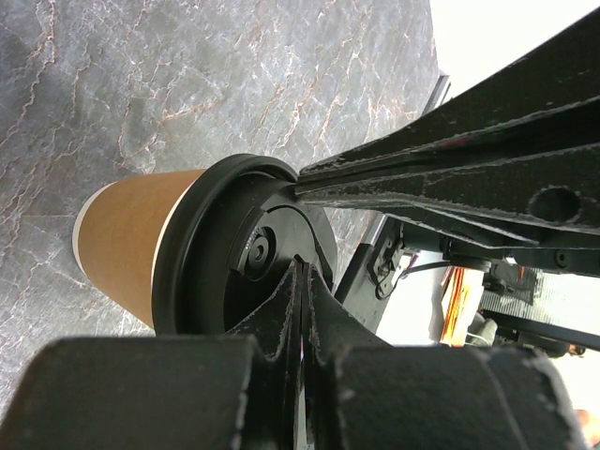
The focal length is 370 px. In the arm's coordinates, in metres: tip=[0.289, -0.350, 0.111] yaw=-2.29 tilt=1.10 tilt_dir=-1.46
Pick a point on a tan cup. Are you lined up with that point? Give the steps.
Tan cup: pixel (122, 222)
Where the gripper would land if it went straight down: (156, 241)
Gap right in the picture ≈ -0.047 m
Gap up in the picture ≈ 0.022 m
Picture right, in the arm's axes = (cos(yaw), sin(yaw)) = (cos(-2.29), sin(-2.29)) = (-0.659, -0.752)
Picture up, in the arm's axes = (-sin(yaw), cos(yaw)) = (0.752, -0.659)
Move = gap right * picture right + gap up * picture up = -0.047 * (-0.659, -0.752) + 0.022 * (0.752, -0.659) = (0.048, 0.021) m
Goal = tip + move = (0.289, -0.350) + (0.048, 0.021) = (0.337, -0.329) m
Length of the move = sqrt(0.048^2 + 0.021^2) = 0.052 m
Lined up (within 0.02 m)? 0.052 >= 0.02, so no
